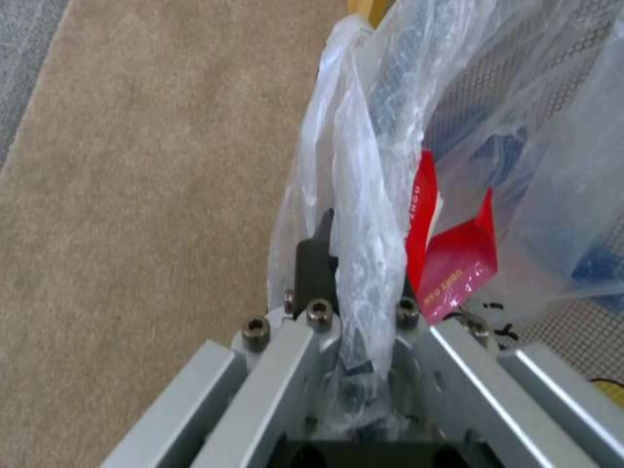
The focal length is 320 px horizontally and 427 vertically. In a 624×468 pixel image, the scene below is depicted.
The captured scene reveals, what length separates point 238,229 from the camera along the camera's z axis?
465 millimetres

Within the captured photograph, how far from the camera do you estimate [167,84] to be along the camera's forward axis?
53.8 cm

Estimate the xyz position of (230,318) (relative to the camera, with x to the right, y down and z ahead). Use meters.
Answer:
(-0.108, 0.085, 0.418)

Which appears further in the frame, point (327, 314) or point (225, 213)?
point (225, 213)

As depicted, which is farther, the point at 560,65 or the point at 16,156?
the point at 16,156

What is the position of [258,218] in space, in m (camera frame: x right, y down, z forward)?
(-0.080, -0.017, 0.477)

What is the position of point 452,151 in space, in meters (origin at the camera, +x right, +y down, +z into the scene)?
(0.090, -0.039, 0.202)

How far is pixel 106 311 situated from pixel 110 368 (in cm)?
5.5

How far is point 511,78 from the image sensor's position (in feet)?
0.548

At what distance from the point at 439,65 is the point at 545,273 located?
17.2 centimetres

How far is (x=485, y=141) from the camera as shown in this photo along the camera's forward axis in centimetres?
19.2

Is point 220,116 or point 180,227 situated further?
point 220,116

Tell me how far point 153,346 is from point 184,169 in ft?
0.670

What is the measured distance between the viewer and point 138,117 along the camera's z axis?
0.505 m

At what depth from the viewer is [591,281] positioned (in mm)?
194

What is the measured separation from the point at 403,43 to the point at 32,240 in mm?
509

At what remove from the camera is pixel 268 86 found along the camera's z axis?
0.574 metres

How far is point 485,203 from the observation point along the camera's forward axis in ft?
0.676

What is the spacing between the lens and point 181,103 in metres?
0.529

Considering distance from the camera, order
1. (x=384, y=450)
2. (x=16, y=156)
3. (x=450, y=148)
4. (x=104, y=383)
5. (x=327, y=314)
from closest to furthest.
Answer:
1. (x=384, y=450)
2. (x=327, y=314)
3. (x=450, y=148)
4. (x=104, y=383)
5. (x=16, y=156)

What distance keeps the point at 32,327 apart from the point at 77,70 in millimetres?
326

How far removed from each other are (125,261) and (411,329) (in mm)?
430

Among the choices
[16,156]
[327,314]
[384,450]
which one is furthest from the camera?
[16,156]
